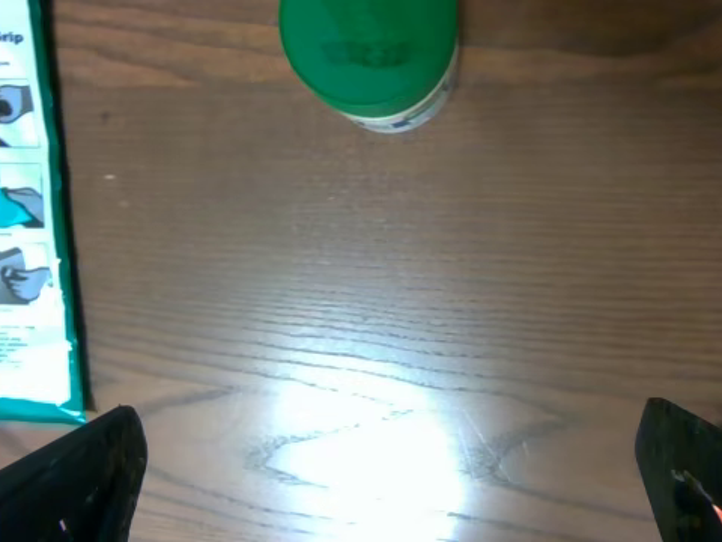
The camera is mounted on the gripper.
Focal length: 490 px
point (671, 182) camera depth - 23.8 centimeters.
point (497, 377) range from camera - 27.1 centimeters.
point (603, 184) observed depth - 24.4 centimeters.
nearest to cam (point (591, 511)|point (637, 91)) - Point (637, 91).
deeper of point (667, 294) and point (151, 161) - Point (151, 161).
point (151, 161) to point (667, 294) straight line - 29.6 centimeters.
